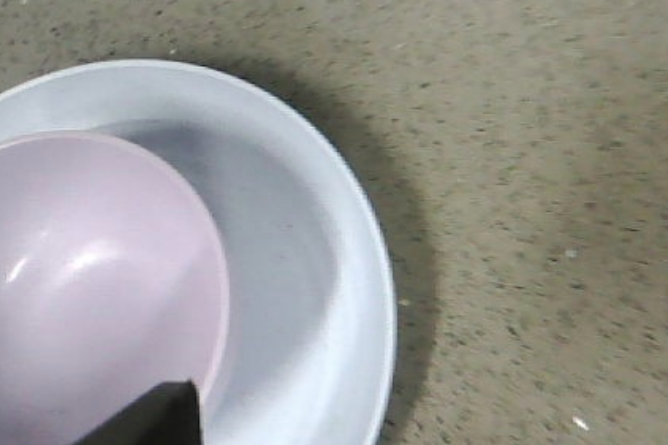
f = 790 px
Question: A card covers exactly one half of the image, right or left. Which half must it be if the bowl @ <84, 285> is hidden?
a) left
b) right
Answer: a

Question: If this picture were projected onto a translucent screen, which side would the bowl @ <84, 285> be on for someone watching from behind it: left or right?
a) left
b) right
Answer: b

